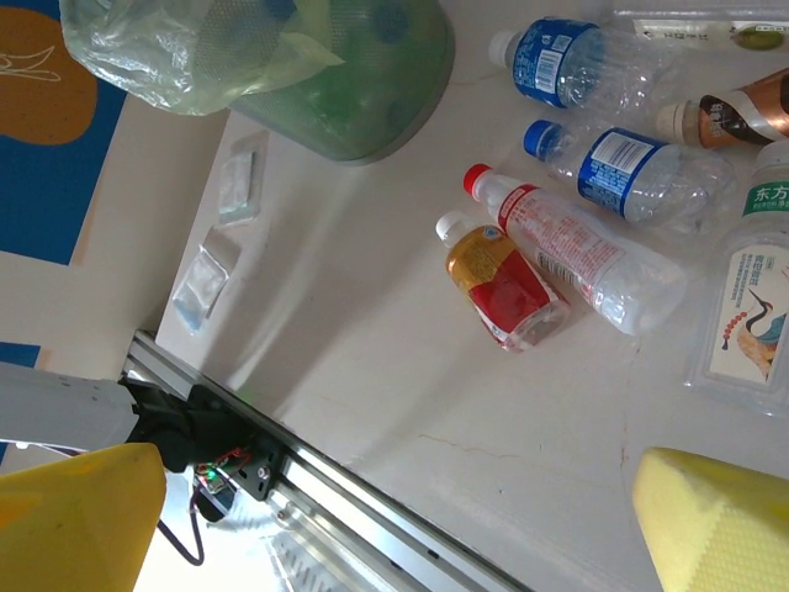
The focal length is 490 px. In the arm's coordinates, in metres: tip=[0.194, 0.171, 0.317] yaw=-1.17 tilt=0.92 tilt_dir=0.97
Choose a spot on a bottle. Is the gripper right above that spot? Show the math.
Bottle: at (629, 283)
Going straight down, the gripper lands at: (648, 442)
Offset right in the image ≈ 0.009 m (measured parallel to the ground, though from here the point appears left of the landing spot)
Offset up in the image ≈ 0.099 m
Image right, in the arm's axes = (cos(yaw), sin(yaw)) = (cos(-1.17), sin(-1.17)) = (0.390, -0.921)
Image up, in the arm's axes = (-sin(yaw), cos(yaw)) = (0.921, 0.390)
Move = offset right × image right + offset up × image up = 0.009 × (0.390, -0.921) + 0.099 × (0.921, 0.390) = (0.095, 0.030) m
New position = tip + move = (0.194, 0.171) + (0.095, 0.030) = (0.289, 0.201) m
Length of the move = √(0.095² + 0.030²) = 0.100 m
Lined up (within 0.02 m)? 0.100 ≥ 0.02, so no
